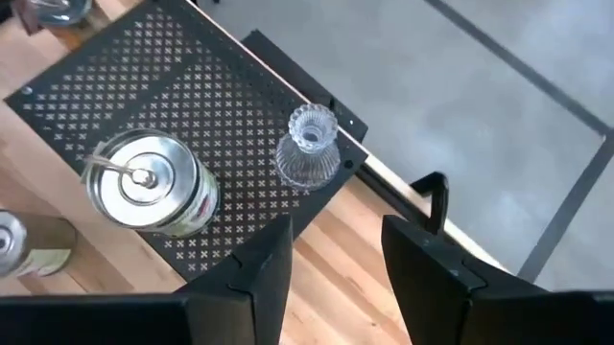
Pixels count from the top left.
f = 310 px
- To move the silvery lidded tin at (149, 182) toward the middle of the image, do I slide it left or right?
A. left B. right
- B. right
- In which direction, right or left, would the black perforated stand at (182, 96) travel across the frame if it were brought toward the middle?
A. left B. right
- B. right
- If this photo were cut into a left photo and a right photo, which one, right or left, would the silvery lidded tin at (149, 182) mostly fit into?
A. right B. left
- B. left
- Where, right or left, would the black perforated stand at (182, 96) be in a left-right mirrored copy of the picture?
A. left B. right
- B. right
